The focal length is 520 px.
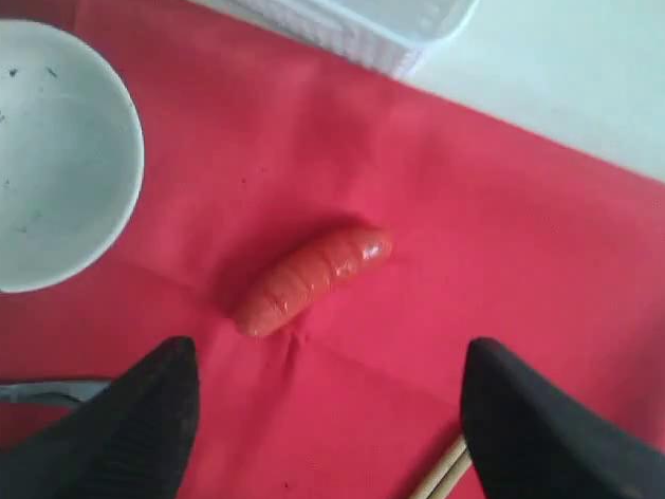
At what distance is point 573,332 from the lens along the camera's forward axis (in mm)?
282

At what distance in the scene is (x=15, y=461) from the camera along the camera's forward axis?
70 millimetres

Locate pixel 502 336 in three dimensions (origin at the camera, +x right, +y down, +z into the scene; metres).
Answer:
(0.092, 0.047, 0.285)

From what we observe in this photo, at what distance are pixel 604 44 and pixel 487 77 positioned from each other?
0.064 metres

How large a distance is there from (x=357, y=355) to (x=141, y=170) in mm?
148

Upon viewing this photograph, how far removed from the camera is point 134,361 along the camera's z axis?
0.295m

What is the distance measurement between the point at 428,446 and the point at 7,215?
0.262 metres

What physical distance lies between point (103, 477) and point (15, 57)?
258 millimetres

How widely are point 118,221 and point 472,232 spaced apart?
0.178 meters

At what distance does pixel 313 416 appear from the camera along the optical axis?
29.3 cm

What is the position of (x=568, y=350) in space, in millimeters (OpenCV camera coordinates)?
(125, 54, 283)

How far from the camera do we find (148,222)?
29.0 cm

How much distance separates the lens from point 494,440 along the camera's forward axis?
0.103m

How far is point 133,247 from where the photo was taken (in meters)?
0.291

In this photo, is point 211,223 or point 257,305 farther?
point 211,223

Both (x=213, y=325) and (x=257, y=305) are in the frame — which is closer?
(x=257, y=305)

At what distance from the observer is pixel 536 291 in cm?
28.1

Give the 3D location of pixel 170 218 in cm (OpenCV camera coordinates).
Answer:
(-9.0, -1.7, 29.0)

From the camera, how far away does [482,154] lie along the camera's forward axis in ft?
0.901

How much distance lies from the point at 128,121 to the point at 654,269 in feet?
0.894

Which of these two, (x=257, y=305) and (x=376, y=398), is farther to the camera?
(x=376, y=398)
